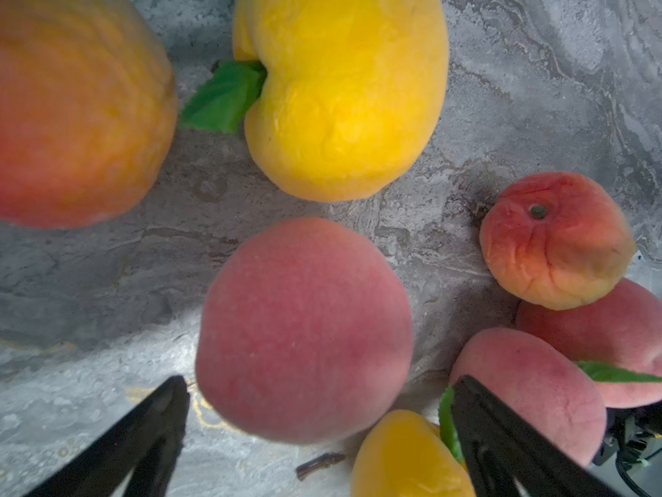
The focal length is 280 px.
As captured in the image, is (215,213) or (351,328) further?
(215,213)

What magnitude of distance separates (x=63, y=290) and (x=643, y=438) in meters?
0.526

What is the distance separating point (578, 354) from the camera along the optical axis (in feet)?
0.571

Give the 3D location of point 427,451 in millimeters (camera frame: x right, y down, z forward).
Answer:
(49, 96, 147)

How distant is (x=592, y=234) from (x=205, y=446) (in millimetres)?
219

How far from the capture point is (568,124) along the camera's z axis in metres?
0.214

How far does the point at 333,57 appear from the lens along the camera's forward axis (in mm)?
68

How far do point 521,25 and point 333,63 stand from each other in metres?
0.190

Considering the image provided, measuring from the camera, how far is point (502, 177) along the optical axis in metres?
0.196

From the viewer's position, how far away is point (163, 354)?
0.129 m

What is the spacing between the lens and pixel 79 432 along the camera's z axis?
0.398 feet

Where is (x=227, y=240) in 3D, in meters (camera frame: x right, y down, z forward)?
(-0.049, -0.004, 0.131)

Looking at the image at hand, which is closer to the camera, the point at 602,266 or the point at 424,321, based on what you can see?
the point at 602,266

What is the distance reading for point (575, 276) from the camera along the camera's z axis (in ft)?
0.477

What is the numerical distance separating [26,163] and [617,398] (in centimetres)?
28.0

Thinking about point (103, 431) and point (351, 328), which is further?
point (103, 431)

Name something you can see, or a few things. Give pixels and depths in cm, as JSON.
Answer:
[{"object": "pink peach", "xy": [303, 327], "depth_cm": 7.7}]

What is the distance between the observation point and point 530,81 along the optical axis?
0.625 feet
